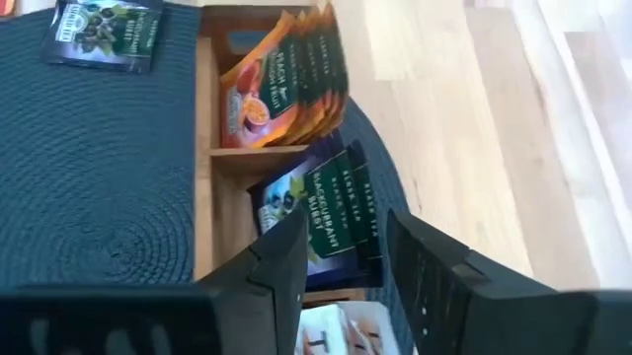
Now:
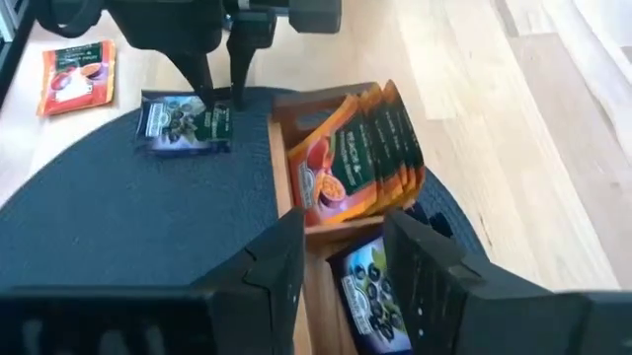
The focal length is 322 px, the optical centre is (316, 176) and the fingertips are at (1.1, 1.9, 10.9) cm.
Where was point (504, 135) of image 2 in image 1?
[447, 105]
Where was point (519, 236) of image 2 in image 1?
[448, 201]
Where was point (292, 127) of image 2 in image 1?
[226, 49]
